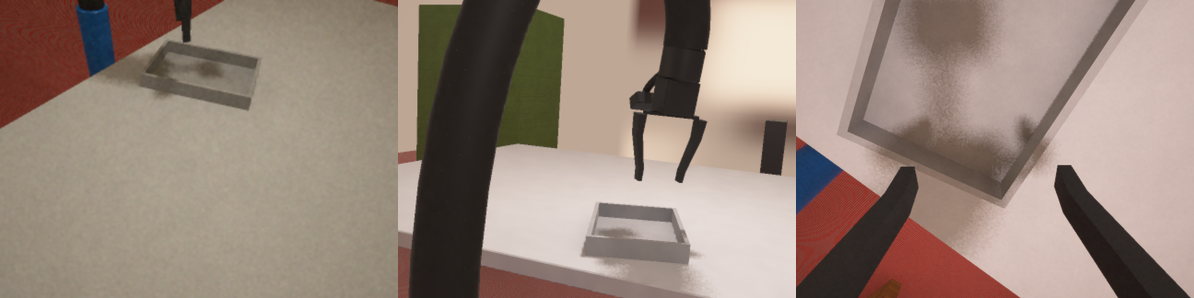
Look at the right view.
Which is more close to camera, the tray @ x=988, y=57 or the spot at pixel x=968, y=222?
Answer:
The tray @ x=988, y=57.
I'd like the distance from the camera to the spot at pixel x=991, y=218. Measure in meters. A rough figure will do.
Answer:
~0.31 m.
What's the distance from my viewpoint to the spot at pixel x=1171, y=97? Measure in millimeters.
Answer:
~237 mm.
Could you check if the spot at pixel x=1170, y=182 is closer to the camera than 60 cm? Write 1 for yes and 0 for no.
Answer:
1
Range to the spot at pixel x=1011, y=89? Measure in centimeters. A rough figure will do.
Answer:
~23 cm.
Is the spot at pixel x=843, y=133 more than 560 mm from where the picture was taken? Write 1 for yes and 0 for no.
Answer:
0
